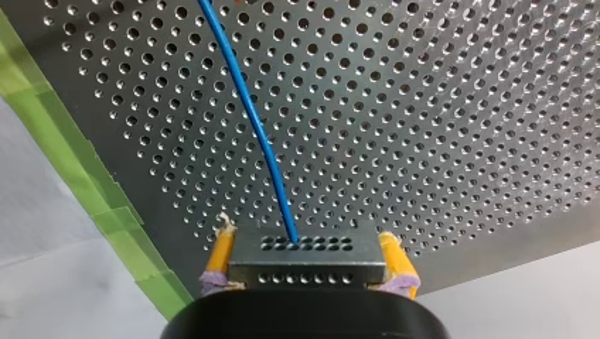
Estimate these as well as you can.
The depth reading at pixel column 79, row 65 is 32.7 cm.
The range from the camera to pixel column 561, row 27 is 33.7 cm.
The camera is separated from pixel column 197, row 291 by 47.2 cm.
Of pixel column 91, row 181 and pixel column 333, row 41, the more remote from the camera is pixel column 91, row 181.
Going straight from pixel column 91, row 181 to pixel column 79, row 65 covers 10.8 cm.
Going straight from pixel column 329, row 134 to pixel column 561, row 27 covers 20.2 cm.
